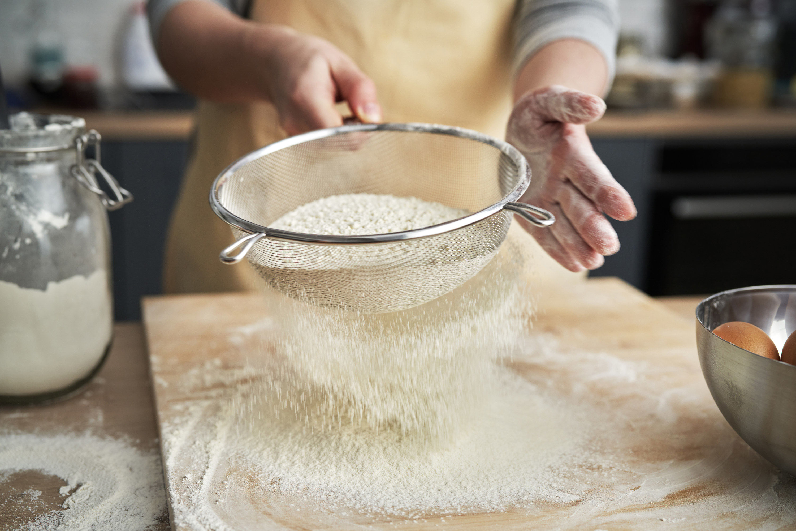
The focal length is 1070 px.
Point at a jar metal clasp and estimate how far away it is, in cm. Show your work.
Location: (95, 169)
Edges: (76, 138), (118, 208)
Size in the image = √((118 − 76)² + (208 − 138)²) = 82 px
Physical size ≈ 5.7 cm
Distance from the camera = focal length × physical size / size in the image = 1070 × 5.7 / 82 = 74.4 cm
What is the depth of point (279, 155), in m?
0.815
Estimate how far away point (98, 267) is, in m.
0.756
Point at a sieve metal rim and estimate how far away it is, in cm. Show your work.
Location: (370, 237)
Edges: (210, 201), (530, 173)
Size in the image = √((530 − 210)² + (201 − 173)²) = 321 px
Physical size ≈ 20.4 cm
Distance from the camera = focal length × physical size / size in the image = 1070 × 20.4 / 321 = 68.0 cm
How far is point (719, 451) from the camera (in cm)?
70.4
